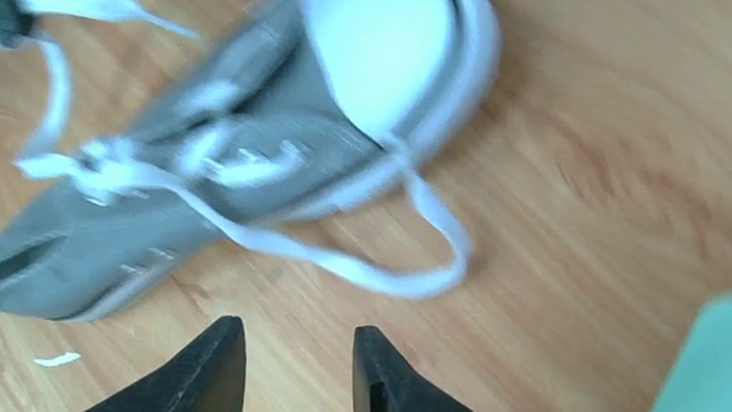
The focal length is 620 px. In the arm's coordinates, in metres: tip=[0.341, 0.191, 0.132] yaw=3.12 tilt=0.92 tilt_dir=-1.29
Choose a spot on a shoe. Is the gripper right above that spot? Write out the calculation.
Shoe: pixel (333, 92)
Spot straight below the gripper: (414, 298)
Error right in the picture ~ -0.018 m
Error up in the picture ~ 0.076 m
Picture right, in the arm's axes = (cos(yaw), sin(yaw)) = (cos(3.12), sin(3.12)) = (-1.000, 0.022)
Picture up, in the arm's axes = (-sin(yaw), cos(yaw)) = (-0.022, -1.000)
Move = error right * picture right + error up * picture up = -0.018 * (-1.000, 0.022) + 0.076 * (-0.022, -1.000) = (0.016, -0.076) m
Goal = tip + move = (0.341, 0.191) + (0.016, -0.076) = (0.357, 0.115) m
Distance to move = sqrt(0.016**2 + (-0.076)**2) = 0.078 m
Lined up (within 0.02 m)? 0.078 >= 0.02, so no
